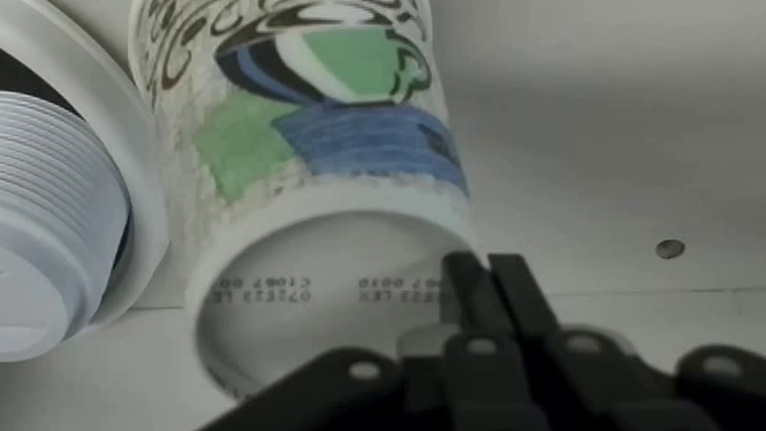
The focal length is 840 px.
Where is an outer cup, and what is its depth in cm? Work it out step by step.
Position in the image: (281, 29)
Endpoints: (165, 166), (444, 101)
Size in the image = sqrt((444 - 165)^2 + (166 - 101)^2) = 286 px
True size ≈ 6.1 cm
Distance from the camera = focal length * true size / size in the image = 840 * 6.1 / 286 = 17.9 cm
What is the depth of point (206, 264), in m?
0.158
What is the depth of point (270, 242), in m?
0.157
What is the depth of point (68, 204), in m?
0.325
